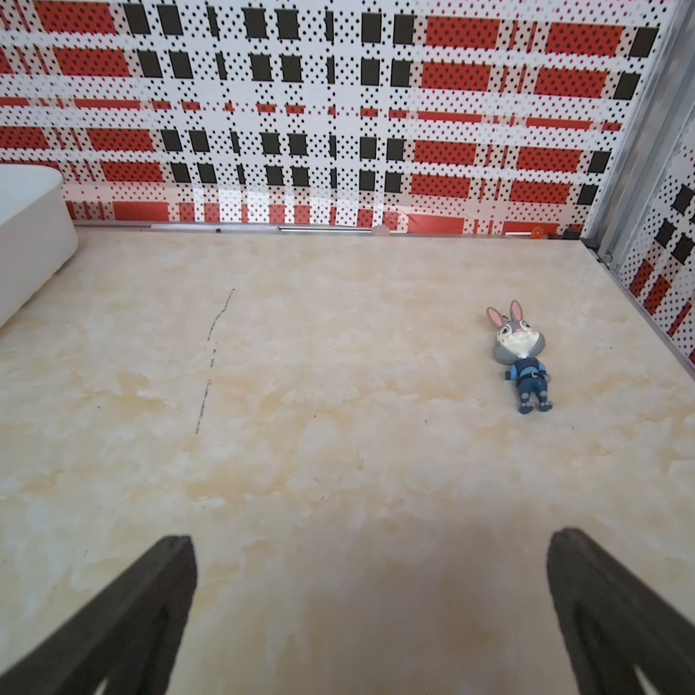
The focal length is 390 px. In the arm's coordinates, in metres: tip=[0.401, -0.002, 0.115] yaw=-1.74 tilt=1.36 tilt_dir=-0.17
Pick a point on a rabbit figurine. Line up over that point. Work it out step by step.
Rabbit figurine: at (519, 346)
Where the gripper would land: (363, 685)
Gap right in the picture ≈ 0.106 m
Gap up in the picture ≈ 0.169 m
Picture right, in the arm's axes = (cos(yaw), sin(yaw)) = (cos(-1.74), sin(-1.74)) = (-0.168, -0.986)
Picture up, in the arm's axes = (-sin(yaw), cos(yaw)) = (0.986, -0.168)
Move = gap right × picture right + gap up × picture up = 0.106 × (-0.168, -0.986) + 0.169 × (0.986, -0.168) = (0.149, -0.133) m
Target = tip + move = (0.401, -0.002) + (0.149, -0.133) = (0.550, -0.135) m
Distance to move = √(0.149² + (-0.133)²) = 0.200 m
Lined up to begin with (within 0.02 m)? 0.200 ≥ 0.02, so no
